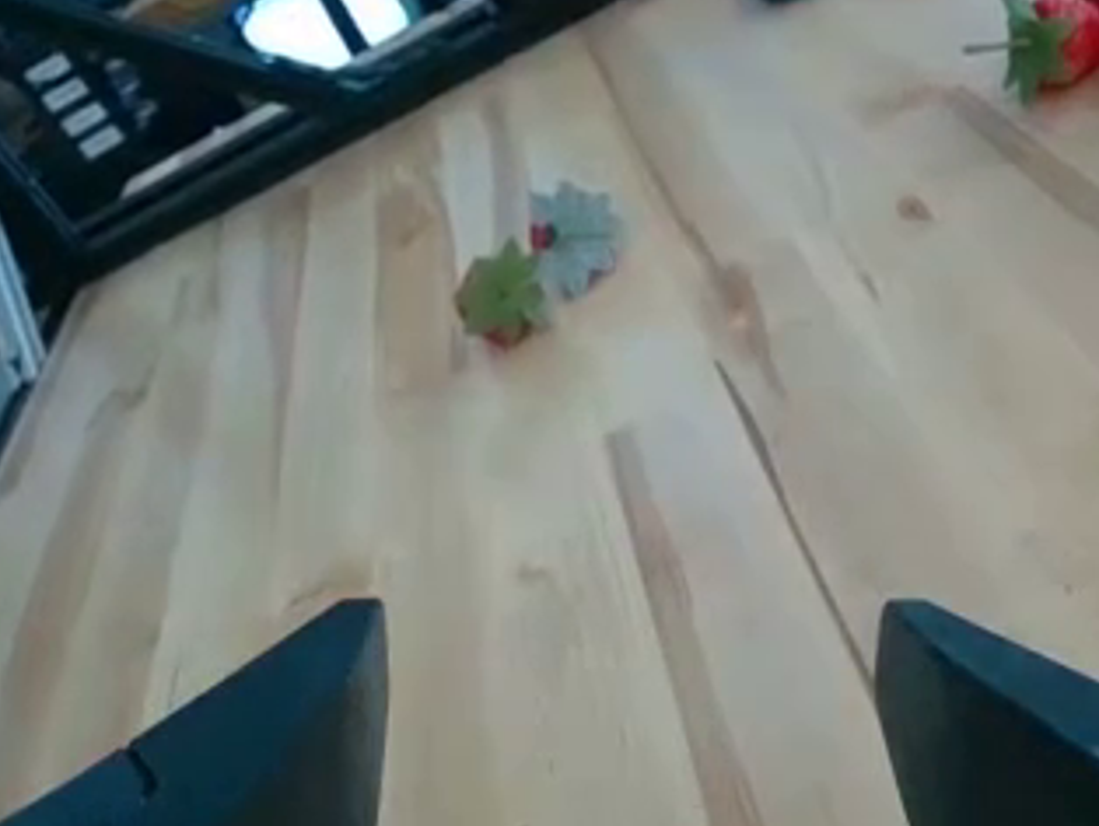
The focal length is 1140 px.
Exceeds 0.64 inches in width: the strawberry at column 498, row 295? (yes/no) yes
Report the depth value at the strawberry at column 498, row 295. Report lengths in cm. Close to 43.4 centimeters.
